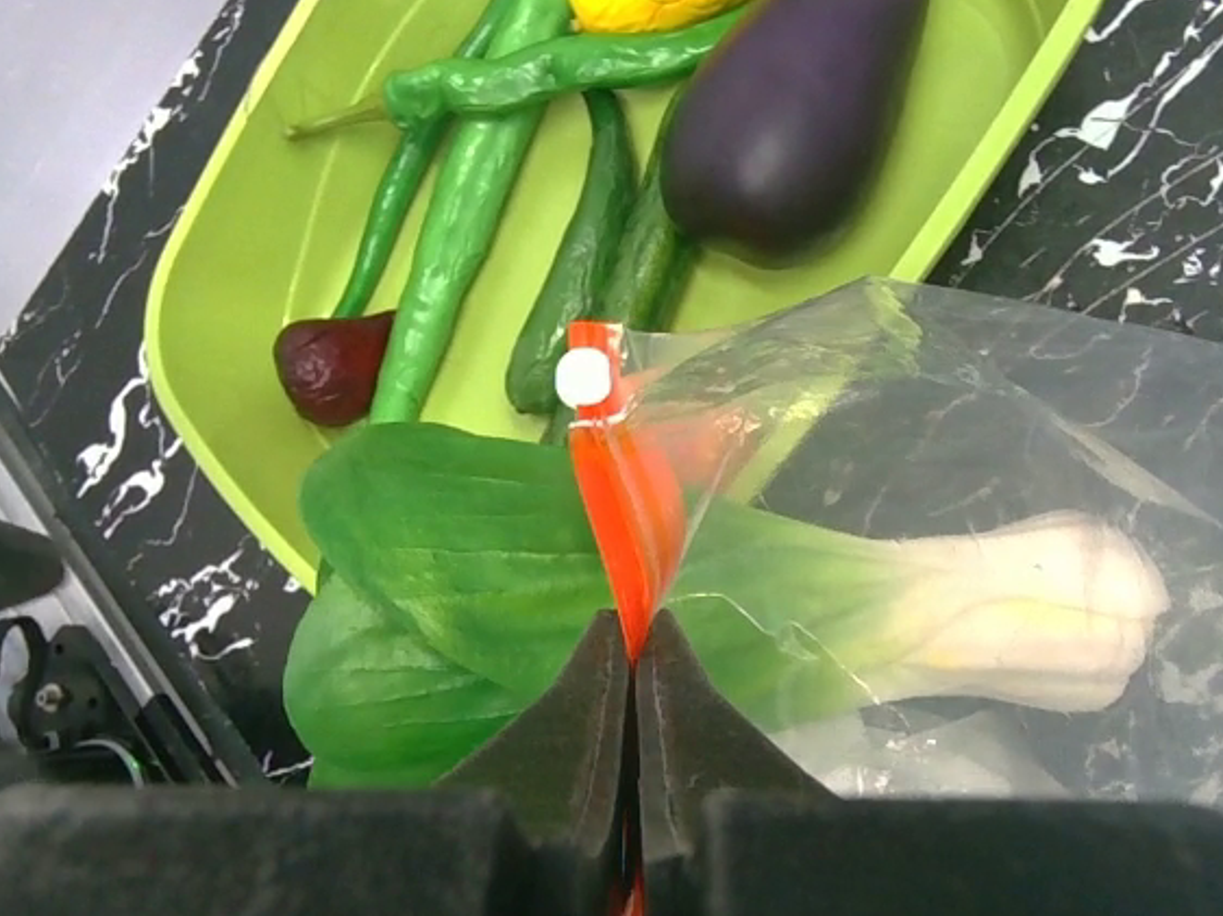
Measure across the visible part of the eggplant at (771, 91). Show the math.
Physical span ≈ 7.0 cm
Endpoints: (699, 67), (891, 131)
Span in the image = √((891 - 699)² + (131 - 67)²) = 202 px
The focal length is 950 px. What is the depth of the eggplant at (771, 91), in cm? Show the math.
Depth = focal length · physical span / span in the image = 950 · 7.0 / 202 = 32.9 cm
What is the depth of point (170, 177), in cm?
52.5
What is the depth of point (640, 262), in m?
0.368
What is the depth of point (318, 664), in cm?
18.6
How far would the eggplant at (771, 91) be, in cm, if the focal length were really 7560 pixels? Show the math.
Depth = focal length · physical span / span in the image = 7560 · 7.0 / 202 = 262.0 cm
